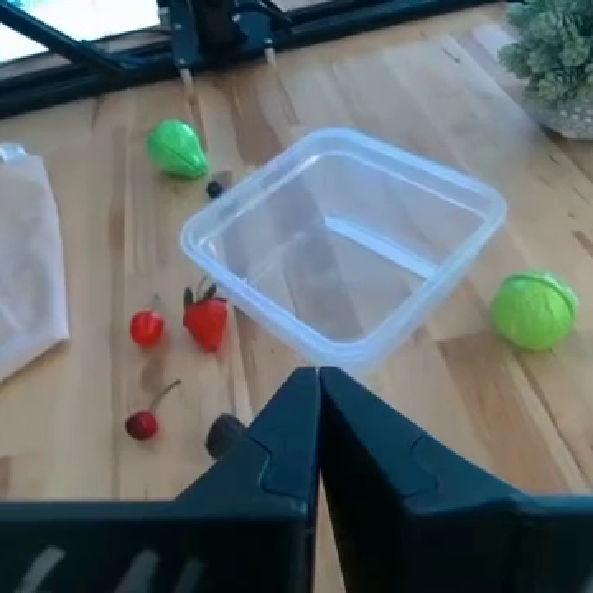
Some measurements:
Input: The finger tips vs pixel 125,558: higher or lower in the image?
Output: higher
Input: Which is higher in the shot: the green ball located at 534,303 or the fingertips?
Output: the green ball located at 534,303
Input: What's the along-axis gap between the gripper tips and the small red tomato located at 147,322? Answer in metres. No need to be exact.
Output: 0.26 m
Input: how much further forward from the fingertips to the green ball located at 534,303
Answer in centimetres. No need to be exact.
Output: 21 cm
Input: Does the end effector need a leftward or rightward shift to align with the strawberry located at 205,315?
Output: left
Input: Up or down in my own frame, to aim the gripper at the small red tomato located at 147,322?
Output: down
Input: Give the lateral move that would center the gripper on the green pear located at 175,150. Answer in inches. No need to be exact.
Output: 4 in to the left
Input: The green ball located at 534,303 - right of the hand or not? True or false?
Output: true
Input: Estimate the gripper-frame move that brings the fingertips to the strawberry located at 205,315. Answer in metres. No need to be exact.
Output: 0.06 m to the left, 0.09 m down, 0.26 m forward
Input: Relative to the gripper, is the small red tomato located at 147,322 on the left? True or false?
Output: true
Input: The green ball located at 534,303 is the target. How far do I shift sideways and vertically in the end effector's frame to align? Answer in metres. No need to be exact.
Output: 0.15 m to the right, 0.06 m down
